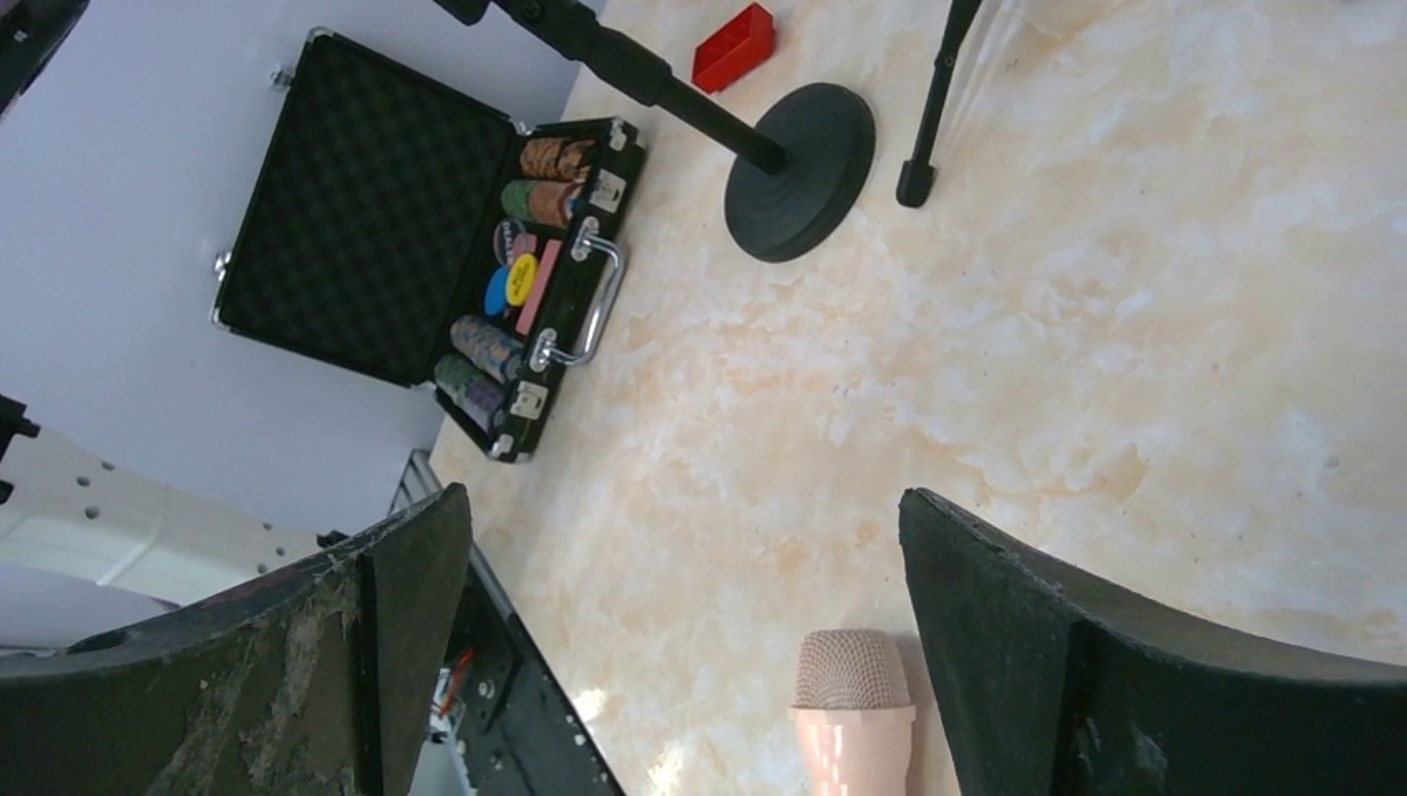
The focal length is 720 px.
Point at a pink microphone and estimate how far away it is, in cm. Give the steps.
Location: (851, 712)
Endpoints: (792, 713), (915, 713)
Span in the image = 915 - 792 = 123 px
Actual span ≈ 4.6 cm
Depth = focal length × actual span / span in the image = 720 × 4.6 / 123 = 26.9 cm
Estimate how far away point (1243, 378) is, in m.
0.234
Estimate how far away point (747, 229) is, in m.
0.440
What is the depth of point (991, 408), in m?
0.301
